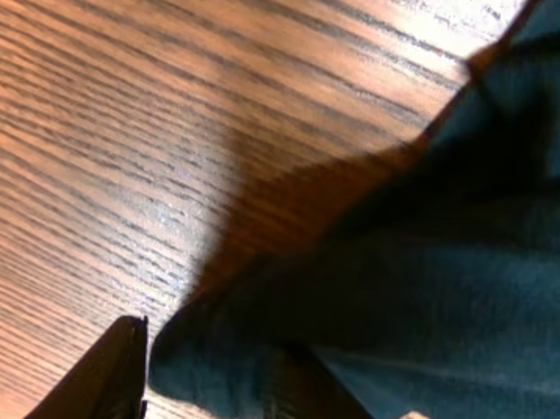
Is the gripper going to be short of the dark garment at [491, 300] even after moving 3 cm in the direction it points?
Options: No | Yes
No
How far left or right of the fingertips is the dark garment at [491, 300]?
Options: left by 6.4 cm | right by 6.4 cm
right by 6.4 cm
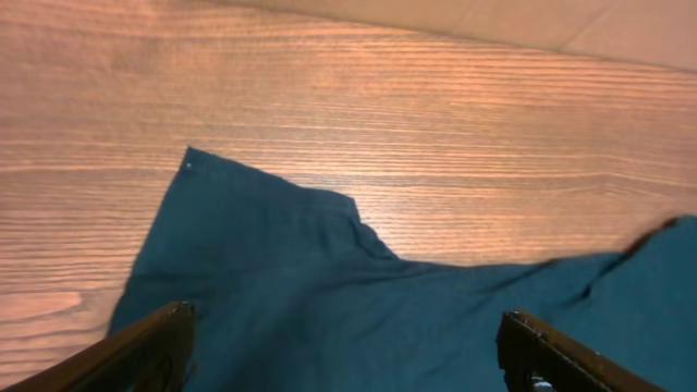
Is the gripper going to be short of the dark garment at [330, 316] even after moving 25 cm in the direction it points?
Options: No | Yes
No
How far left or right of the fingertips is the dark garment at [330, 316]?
left by 1.4 cm
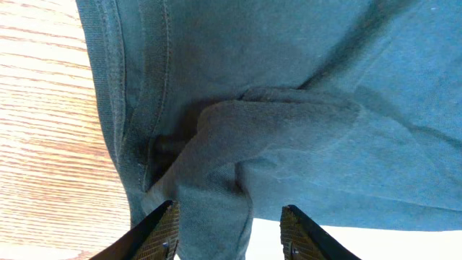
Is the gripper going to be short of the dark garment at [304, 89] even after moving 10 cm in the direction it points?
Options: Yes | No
No
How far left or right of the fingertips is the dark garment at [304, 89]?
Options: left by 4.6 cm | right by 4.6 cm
right by 4.6 cm
